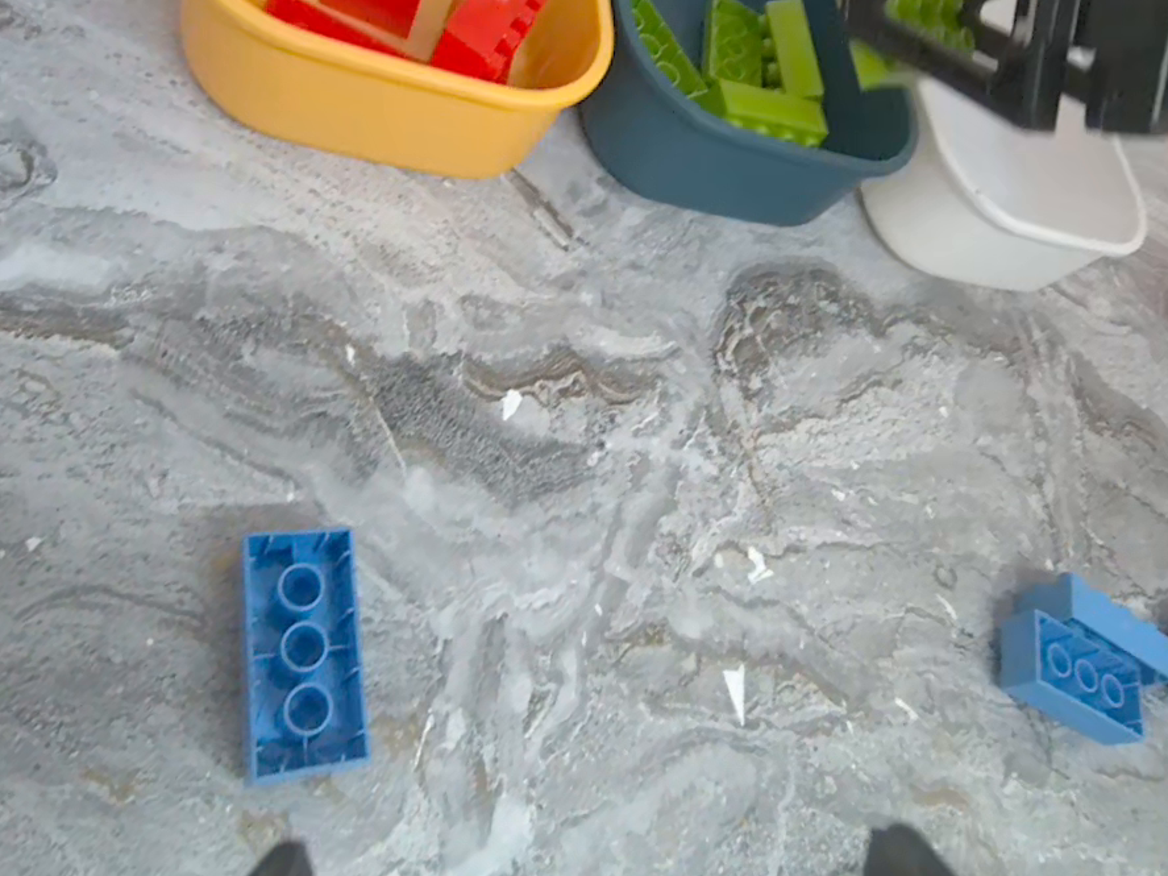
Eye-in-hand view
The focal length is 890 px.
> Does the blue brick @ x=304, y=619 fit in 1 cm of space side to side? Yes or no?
no
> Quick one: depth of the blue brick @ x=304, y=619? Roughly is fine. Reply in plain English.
I'd estimate 25 cm.
